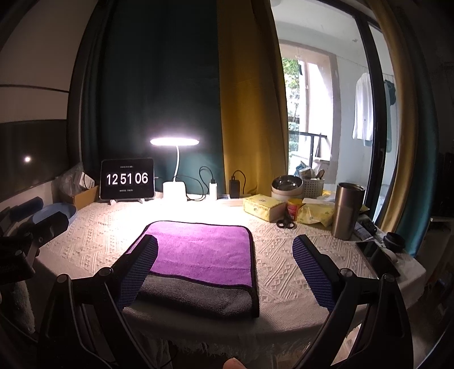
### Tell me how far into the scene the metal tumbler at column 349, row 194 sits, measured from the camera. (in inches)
about 14.7 in

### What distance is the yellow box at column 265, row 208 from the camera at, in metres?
about 0.541 m

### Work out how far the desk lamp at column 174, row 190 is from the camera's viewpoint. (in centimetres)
about 68.5 cm

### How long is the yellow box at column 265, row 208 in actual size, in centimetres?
about 15.2 cm

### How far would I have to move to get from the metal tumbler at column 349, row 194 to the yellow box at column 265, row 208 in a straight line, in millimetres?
about 263 mm

